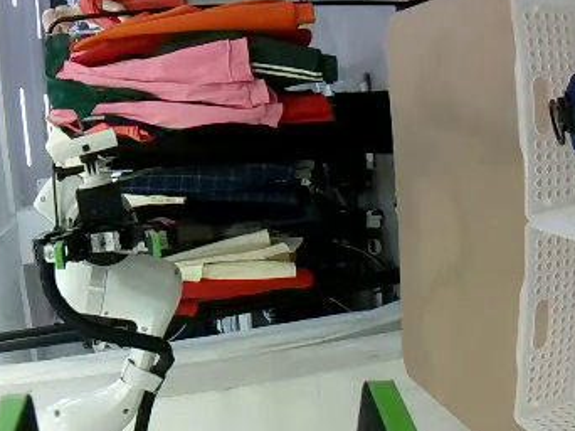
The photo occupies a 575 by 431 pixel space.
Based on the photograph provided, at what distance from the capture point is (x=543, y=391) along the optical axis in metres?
0.592

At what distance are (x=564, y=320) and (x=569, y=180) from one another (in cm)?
14.2

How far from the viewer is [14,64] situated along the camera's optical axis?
565.1cm

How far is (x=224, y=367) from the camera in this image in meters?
2.027

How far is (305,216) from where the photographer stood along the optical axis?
2.072m

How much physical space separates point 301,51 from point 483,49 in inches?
47.42

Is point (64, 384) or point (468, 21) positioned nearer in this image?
point (468, 21)

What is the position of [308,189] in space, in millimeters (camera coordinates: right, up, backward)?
(72, 87, -2051)

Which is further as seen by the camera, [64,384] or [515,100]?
[64,384]

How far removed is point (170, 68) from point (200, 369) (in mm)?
999

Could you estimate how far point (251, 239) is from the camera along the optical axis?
78.81 inches

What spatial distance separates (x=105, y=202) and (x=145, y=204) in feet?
3.894

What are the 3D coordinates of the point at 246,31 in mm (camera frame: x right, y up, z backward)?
(-117, 570, -1832)

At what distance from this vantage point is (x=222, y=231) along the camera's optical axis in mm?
2003

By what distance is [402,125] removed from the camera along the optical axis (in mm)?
941

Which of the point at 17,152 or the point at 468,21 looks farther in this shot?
the point at 17,152

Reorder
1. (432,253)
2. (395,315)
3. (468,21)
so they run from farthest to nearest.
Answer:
(395,315)
(432,253)
(468,21)

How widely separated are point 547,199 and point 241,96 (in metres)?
1.318

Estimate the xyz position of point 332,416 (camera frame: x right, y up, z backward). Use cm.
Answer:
(16.3, -67.0, -197.4)

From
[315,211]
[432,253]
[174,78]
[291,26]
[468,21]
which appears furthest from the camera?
[315,211]

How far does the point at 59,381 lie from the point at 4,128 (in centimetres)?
420.7

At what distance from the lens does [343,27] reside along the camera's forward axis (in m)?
3.119

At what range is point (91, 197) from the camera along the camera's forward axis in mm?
645
